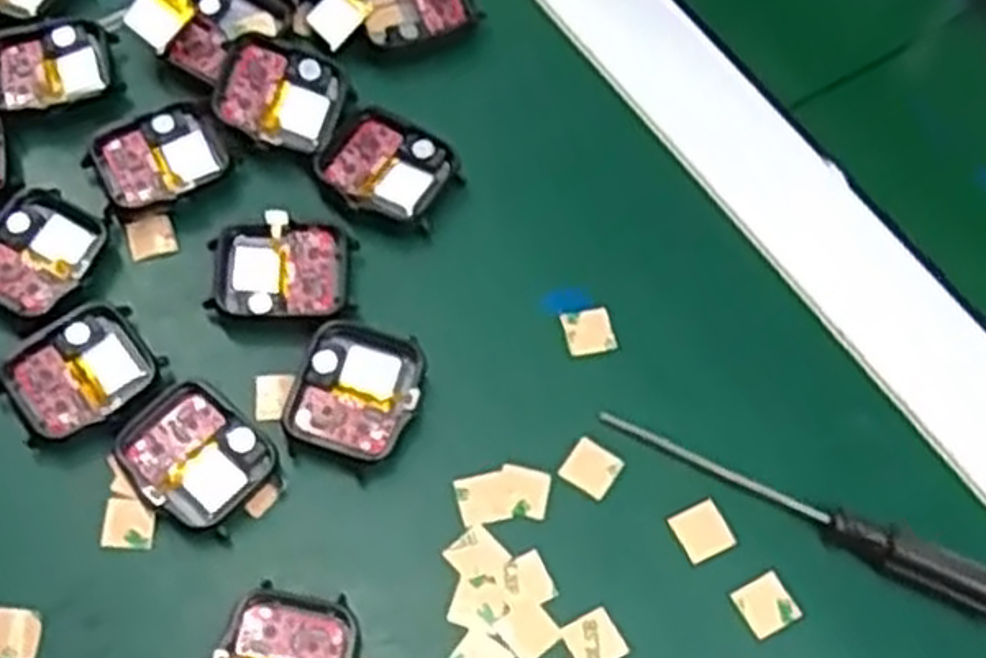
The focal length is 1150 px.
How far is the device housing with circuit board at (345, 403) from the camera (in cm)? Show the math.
Edges: (377, 331), (336, 458)
Physical size ~ 4.2 cm
Apparent size = sqrt((377 - 336)**2 + (458 - 331)**2) = 133 px
Depth = focal length * physical size / apparent size = 1150 * 4.2 / 133 = 36.3 cm
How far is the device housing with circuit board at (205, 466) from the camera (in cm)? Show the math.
Edges: (144, 409), (245, 509)
Physical size ~ 4.4 cm
Apparent size = sqrt((245 - 144)**2 + (509 - 409)**2) = 142 px
Depth = focal length * physical size / apparent size = 1150 * 4.4 / 142 = 35.6 cm
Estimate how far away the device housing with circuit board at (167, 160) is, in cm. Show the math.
Edges: (102, 188), (217, 129)
Physical size ~ 4.4 cm
Apparent size = sqrt((217 - 102)**2 + (188 - 129)**2) = 129 px
Depth = focal length * physical size / apparent size = 1150 * 4.4 / 129 = 39.2 cm
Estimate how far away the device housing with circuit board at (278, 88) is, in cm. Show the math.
Edges: (219, 73), (339, 120)
Physical size ~ 4.5 cm
Apparent size = sqrt((339 - 219)**2 + (120 - 73)**2) = 129 px
Depth = focal length * physical size / apparent size = 1150 * 4.5 / 129 = 40.1 cm
